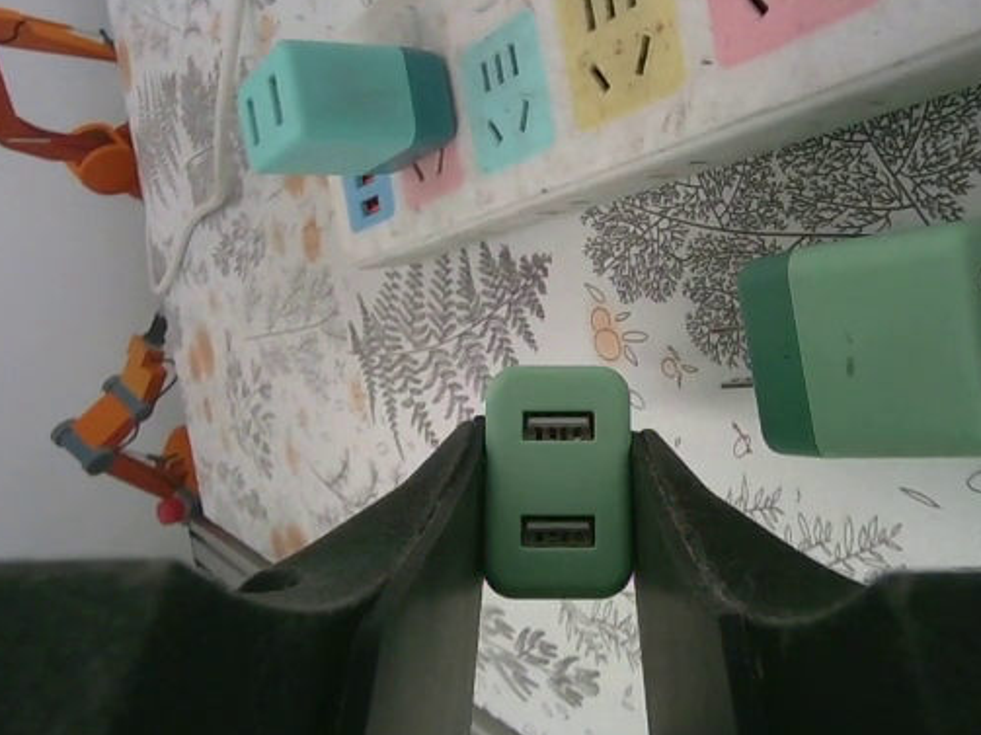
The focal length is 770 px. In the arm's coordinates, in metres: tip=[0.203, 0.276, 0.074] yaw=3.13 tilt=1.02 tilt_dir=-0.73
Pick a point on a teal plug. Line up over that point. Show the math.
Teal plug: at (328, 108)
Where the gripper would land: (762, 384)
Gap right in the picture ≈ -0.082 m
Gap up in the picture ≈ 0.065 m
Picture right, in the arm's axes = (cos(yaw), sin(yaw)) = (cos(3.13), sin(3.13)) = (-1.000, 0.012)
Picture up, in the arm's axes = (-sin(yaw), cos(yaw)) = (-0.012, -1.000)
Move = gap right · picture right + gap up · picture up = -0.082 · (-1.000, 0.012) + 0.065 · (-0.012, -1.000) = (0.081, -0.066) m
Goal = tip + move = (0.203, 0.276) + (0.081, -0.066) = (0.284, 0.210) m
Distance to move = √(0.081² + (-0.066)²) = 0.104 m
Already lined up (within 0.02 m)? 0.104 ≥ 0.02, so no
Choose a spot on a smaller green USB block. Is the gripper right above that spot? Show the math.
Smaller green USB block: at (558, 541)
Where the gripper would land: (762, 384)
Gap right in the picture ≈ 0.017 m (measured in the arm's xy plane; from this camera angle, the point appears left of the landing spot)
Gap up in the picture ≈ -0.008 m
Picture right, in the arm's axes = (cos(yaw), sin(yaw)) = (cos(3.13), sin(3.13)) = (-1.000, 0.012)
Picture up, in the arm's axes = (-sin(yaw), cos(yaw)) = (-0.012, -1.000)
Move = gap right · picture right + gap up · picture up = 0.017 · (-1.000, 0.012) + (-0.008) · (-0.012, -1.000) = (-0.017, 0.008) m
Goal = tip + move = (0.203, 0.276) + (-0.017, 0.008) = (0.186, 0.284) m
Distance to move = √((-0.017)² + 0.008²) = 0.019 m
Lined up (within 0.02 m)? 0.019 < 0.02, so yes
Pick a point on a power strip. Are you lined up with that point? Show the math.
Power strip: at (636, 38)
Where the gripper would land: (762, 384)
Gap right in the picture ≈ -0.014 m
Gap up in the picture ≈ 0.078 m
Picture right, in the arm's axes = (cos(yaw), sin(yaw)) = (cos(3.13), sin(3.13)) = (-1.000, 0.012)
Picture up, in the arm's axes = (-sin(yaw), cos(yaw)) = (-0.012, -1.000)
Move = gap right · picture right + gap up · picture up = -0.014 · (-1.000, 0.012) + 0.078 · (-0.012, -1.000) = (0.013, -0.078) m
Goal = tip + move = (0.203, 0.276) + (0.013, -0.078) = (0.216, 0.198) m
Distance to move = √(0.013² + (-0.078)²) = 0.079 m
Lined up (within 0.02 m)? 0.079 ≥ 0.02, so no
